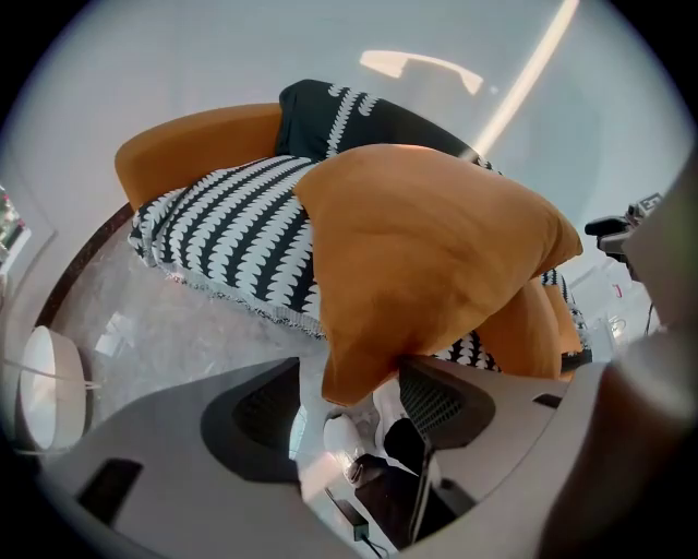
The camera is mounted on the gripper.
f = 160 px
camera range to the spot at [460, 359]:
286mm
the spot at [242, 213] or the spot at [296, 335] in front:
the spot at [242, 213]
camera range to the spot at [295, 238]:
286mm
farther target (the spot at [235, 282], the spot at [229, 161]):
the spot at [229, 161]
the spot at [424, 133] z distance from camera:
429mm
